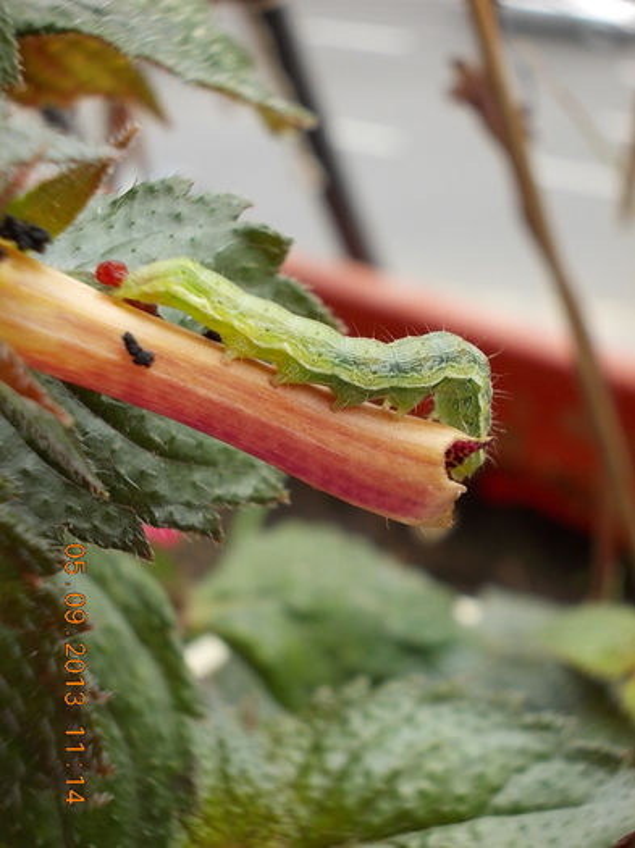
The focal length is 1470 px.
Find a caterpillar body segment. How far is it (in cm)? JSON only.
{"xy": [330, 349], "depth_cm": 11.0}
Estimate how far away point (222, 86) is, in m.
0.128
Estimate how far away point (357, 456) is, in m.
0.104
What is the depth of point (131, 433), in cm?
11.4
